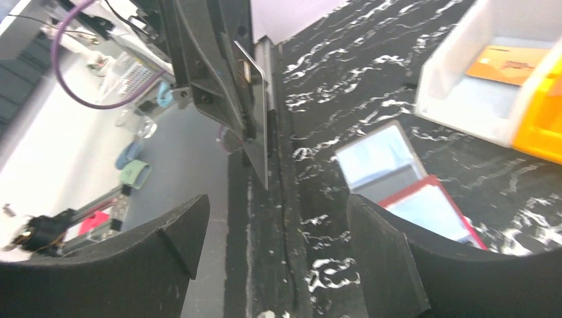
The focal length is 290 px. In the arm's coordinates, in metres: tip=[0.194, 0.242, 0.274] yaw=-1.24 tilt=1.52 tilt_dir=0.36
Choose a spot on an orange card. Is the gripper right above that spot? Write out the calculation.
Orange card: at (506, 64)
Going straight down, the gripper lands at: (397, 292)
Gap right in the image ≈ 0.210 m
Gap up in the image ≈ 0.249 m
Image right, in the arm's axes = (cos(yaw), sin(yaw)) = (cos(-1.24), sin(-1.24)) = (0.325, -0.946)
Image up, in the arm's axes = (-sin(yaw), cos(yaw)) = (0.946, 0.325)
Move = gap right · image right + gap up · image up = 0.210 · (0.325, -0.946) + 0.249 · (0.946, 0.325) = (0.304, -0.118) m
New position = tip + move = (0.194, 0.242) + (0.304, -0.118) = (0.498, 0.124) m
Distance to move = √(0.304² + (-0.118)²) = 0.326 m
Lined up (within 0.02 m)? 0.326 ≥ 0.02, so no
